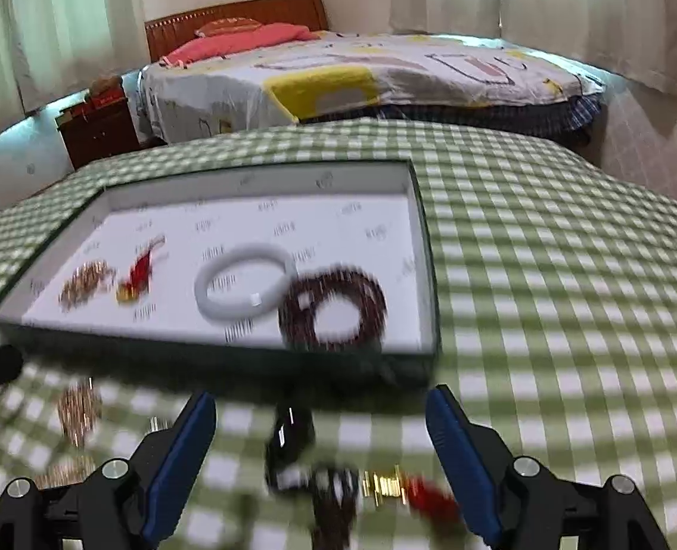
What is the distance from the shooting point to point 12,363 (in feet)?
0.368

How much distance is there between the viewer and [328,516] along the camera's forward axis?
11.7 centimetres

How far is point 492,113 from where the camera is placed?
2.730 ft

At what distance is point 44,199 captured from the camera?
45.3cm

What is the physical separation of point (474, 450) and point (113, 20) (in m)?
2.646

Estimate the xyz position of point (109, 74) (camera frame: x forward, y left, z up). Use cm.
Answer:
(173.9, 142.7, 132.5)

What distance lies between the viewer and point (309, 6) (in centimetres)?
227.9

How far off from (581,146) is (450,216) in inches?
59.18

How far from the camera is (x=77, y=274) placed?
0.807 feet

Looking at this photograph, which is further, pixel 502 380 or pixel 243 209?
pixel 243 209

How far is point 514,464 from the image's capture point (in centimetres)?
6.9

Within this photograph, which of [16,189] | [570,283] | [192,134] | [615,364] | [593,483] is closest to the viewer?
[593,483]

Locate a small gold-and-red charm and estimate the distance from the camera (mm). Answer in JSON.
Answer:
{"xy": [405, 487], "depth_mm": 127}

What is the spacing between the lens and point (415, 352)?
143 millimetres

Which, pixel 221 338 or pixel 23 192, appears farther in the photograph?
pixel 23 192

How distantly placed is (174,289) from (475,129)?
51.0 cm

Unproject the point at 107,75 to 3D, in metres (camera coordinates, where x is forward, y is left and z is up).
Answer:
(1.736, 1.438, 1.317)

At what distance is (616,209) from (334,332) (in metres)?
0.341
